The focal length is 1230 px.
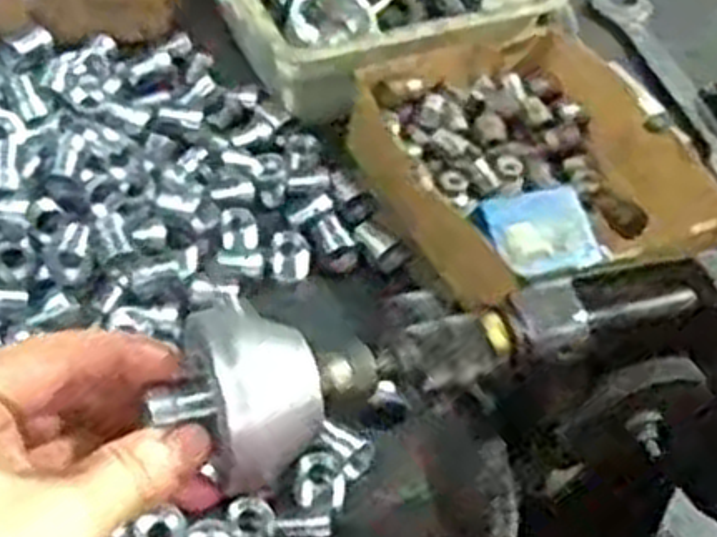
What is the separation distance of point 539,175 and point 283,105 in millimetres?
143

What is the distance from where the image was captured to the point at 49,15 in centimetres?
68.5

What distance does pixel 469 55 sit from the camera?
0.681 meters

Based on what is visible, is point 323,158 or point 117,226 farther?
point 323,158

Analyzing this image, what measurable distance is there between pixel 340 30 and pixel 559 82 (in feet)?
0.407

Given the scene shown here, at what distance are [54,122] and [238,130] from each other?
0.379ft

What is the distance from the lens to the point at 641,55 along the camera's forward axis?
0.780 m

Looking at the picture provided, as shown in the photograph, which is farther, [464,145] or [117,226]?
[464,145]

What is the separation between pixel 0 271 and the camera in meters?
0.538

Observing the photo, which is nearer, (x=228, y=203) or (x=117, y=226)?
(x=117, y=226)

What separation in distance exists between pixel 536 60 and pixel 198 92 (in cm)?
18.9

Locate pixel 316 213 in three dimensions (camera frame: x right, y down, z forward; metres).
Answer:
(-0.021, -0.028, 0.623)

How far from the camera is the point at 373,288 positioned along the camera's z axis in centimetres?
61.7

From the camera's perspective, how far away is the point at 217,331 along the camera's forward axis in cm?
34.3

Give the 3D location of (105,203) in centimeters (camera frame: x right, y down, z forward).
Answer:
(-11.9, -3.1, 56.9)

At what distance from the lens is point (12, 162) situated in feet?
1.743

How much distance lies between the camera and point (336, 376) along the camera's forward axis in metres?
0.367

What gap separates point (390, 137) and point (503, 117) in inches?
2.97

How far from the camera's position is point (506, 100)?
683 mm

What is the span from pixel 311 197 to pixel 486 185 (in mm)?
93

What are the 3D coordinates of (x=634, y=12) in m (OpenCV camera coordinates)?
(0.173, -0.162, 0.802)
